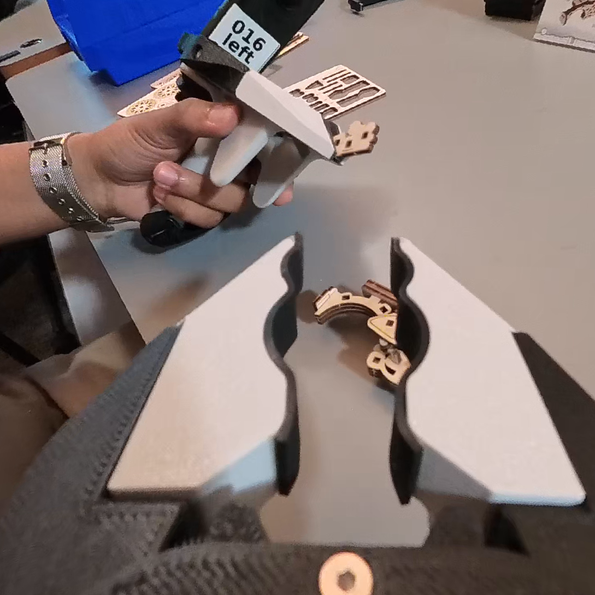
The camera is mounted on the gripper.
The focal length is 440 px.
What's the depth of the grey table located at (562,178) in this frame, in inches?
approximately 11 inches
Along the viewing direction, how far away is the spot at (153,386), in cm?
approximately 8 centimetres
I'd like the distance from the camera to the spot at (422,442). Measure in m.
approximately 0.07 metres
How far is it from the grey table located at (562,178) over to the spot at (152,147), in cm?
approximately 26 centimetres
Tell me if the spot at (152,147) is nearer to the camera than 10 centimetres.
no
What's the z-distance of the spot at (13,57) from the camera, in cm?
approximately 73 centimetres
